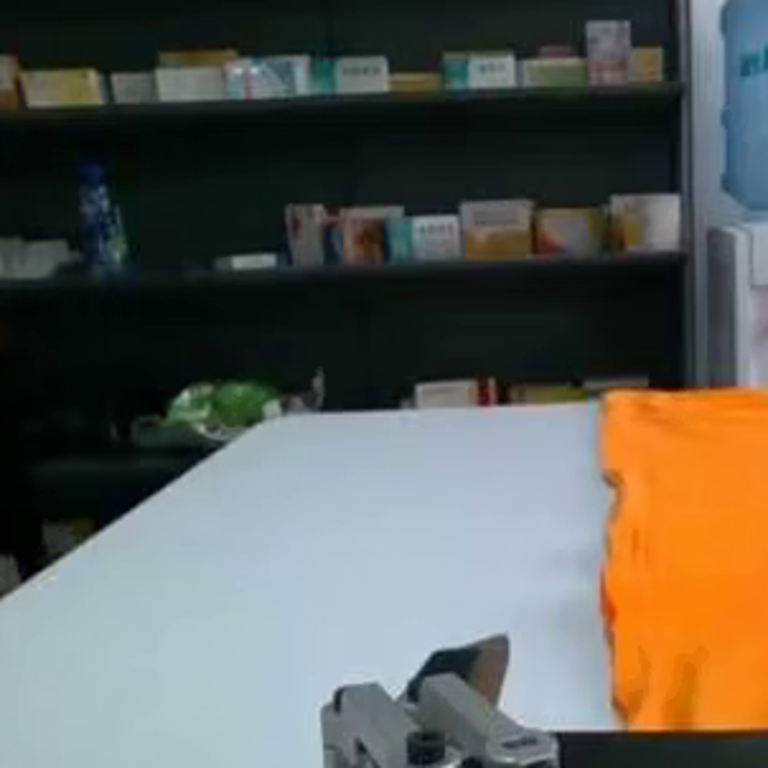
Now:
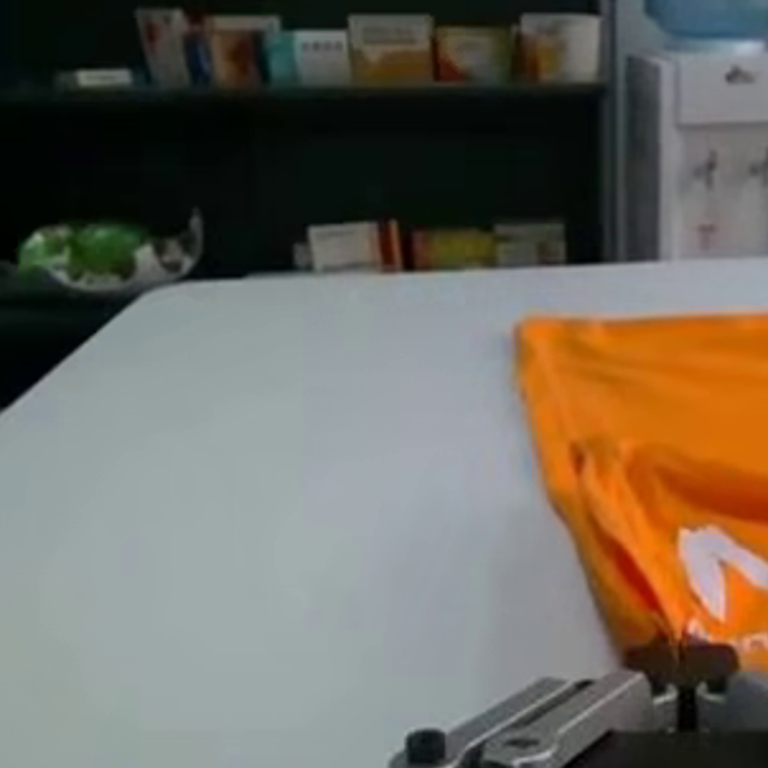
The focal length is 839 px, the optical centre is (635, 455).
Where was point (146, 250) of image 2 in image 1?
[273, 405]
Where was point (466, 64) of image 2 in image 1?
[561, 239]
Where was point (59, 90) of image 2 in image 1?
[218, 272]
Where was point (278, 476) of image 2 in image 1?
[343, 560]
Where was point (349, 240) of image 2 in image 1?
[452, 395]
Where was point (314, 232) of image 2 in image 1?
[420, 389]
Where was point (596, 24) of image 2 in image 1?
[676, 201]
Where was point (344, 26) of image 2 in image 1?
[456, 211]
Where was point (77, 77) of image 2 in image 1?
[232, 261]
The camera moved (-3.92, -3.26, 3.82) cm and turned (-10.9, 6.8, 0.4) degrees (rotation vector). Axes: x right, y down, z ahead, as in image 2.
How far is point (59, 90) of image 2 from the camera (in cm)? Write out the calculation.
In image 1: (218, 272)
Lens distortion: too large to triangulate
Depth by eye ~ 141.9 cm
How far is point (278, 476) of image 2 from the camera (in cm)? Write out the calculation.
In image 1: (343, 560)
Lens distortion: small
Corrected for the turn = (343, 560) rotated by (10.9, -6.8, -0.4) degrees = (228, 403)
Disparity in y = 403 - 476 = -73 px
Pixels from centre = 403 - 455 = -52 px
Depth = (focal length * move down - pixels from centre * move ahead) / disparity = (839 * (-3.26) - (-52) * 3.82) / (-73) = (-2735.14 - (-198.64)) / (-73) = -2536.5 / (-73) = 34.7 cm
